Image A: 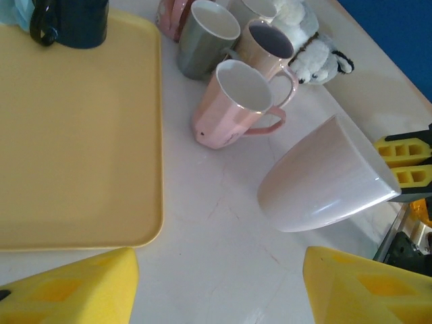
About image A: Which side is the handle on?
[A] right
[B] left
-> B
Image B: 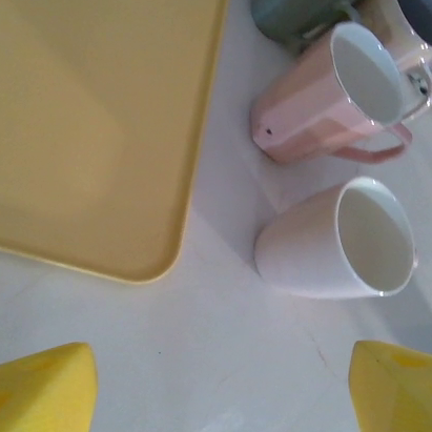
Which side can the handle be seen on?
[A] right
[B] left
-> A
